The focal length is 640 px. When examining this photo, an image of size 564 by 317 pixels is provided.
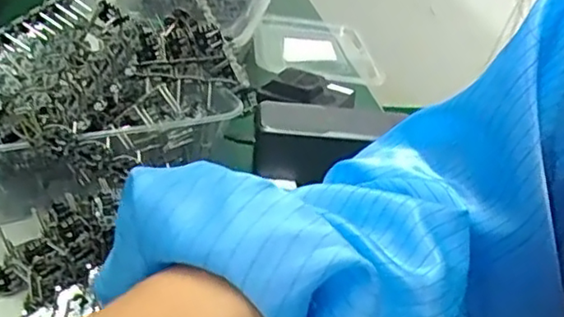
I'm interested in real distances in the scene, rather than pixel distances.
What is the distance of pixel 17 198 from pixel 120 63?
0.116 m

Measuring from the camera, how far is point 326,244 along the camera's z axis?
0.160m

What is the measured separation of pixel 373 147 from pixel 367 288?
207 mm

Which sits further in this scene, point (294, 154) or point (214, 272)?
point (294, 154)

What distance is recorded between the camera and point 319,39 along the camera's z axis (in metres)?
0.837

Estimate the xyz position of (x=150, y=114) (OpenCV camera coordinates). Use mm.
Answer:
(-97, -33, 466)

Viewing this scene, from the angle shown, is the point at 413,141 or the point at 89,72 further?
the point at 89,72

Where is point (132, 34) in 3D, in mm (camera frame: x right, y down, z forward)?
(-110, -91, 467)

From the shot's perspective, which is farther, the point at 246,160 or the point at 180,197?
the point at 246,160

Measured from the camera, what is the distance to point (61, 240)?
15.11 inches

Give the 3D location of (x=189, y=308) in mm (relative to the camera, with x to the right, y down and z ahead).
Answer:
(-21, 35, 148)

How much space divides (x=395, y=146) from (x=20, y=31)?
275 millimetres

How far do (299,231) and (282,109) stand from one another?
35.8 centimetres

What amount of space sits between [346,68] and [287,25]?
0.166 meters

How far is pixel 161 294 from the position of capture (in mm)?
154

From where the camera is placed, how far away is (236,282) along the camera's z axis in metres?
0.155

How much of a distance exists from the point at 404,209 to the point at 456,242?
0.082 ft

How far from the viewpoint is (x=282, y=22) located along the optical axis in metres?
0.872

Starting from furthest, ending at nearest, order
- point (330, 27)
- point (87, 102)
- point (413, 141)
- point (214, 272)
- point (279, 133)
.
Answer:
point (330, 27)
point (279, 133)
point (87, 102)
point (413, 141)
point (214, 272)

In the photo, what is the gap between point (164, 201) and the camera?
0.554 ft

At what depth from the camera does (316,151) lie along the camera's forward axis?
0.492 metres

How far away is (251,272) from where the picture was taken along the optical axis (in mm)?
155

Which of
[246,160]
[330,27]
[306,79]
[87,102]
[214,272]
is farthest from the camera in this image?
[330,27]
